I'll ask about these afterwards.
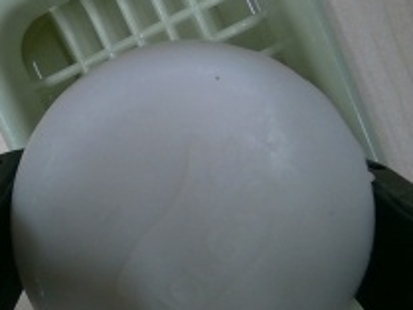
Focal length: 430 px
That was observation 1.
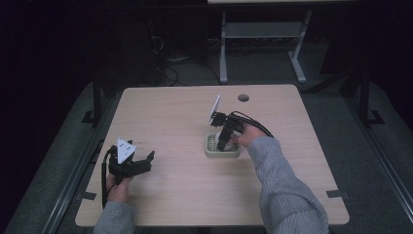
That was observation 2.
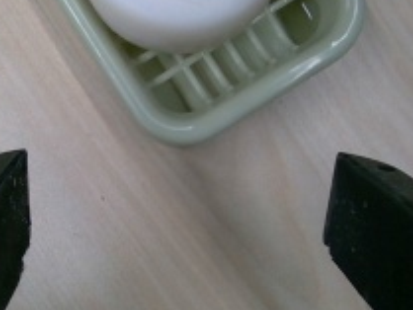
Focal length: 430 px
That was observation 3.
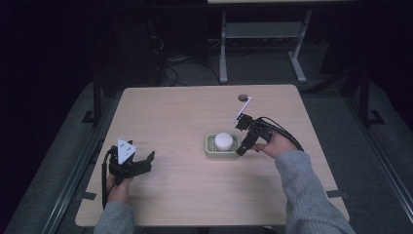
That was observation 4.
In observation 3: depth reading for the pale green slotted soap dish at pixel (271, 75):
14.4 centimetres
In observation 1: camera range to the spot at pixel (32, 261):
6.9 centimetres
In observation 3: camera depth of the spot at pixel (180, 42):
12.6 centimetres
